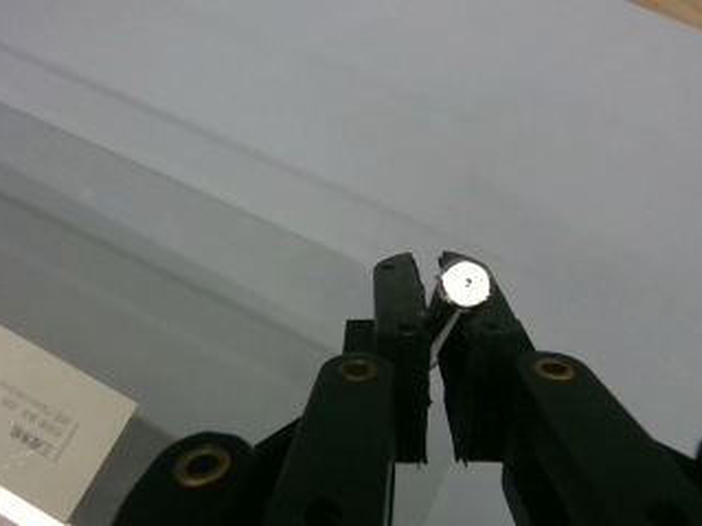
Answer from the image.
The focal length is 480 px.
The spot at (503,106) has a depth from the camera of 23cm.
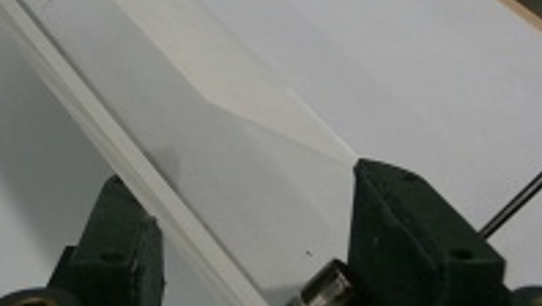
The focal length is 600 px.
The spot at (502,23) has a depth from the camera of 45cm.
